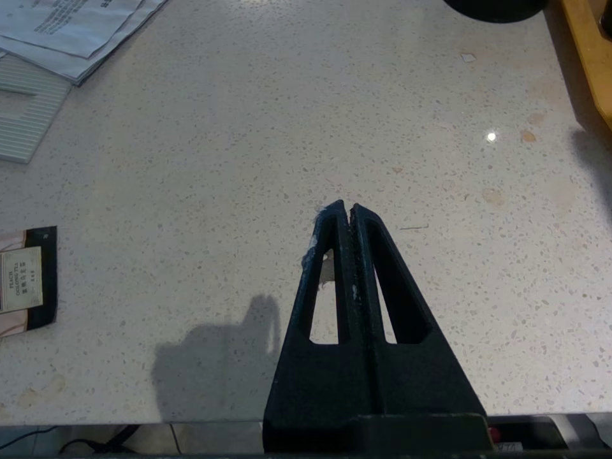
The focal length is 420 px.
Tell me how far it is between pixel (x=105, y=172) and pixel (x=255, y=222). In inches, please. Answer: around 6.2 in
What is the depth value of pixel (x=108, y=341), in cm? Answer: around 32.7 cm
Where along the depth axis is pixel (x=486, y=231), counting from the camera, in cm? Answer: around 35.3 cm
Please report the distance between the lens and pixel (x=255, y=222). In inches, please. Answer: around 14.3 in
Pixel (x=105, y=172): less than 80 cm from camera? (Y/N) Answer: Y
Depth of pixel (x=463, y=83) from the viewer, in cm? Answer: around 42.3 cm
